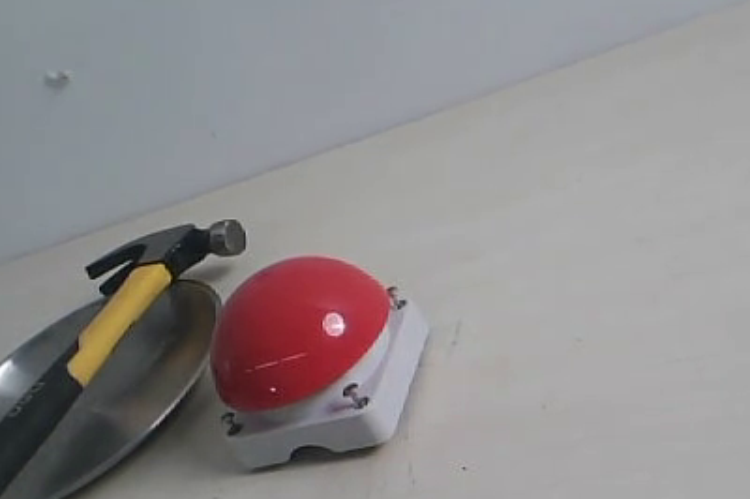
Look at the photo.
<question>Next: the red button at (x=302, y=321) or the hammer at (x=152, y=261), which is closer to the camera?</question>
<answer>The red button, I think.</answer>
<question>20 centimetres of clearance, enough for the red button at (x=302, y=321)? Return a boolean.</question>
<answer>true</answer>
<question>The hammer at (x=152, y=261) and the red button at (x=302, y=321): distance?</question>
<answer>Straight line: 20.9 centimetres.</answer>
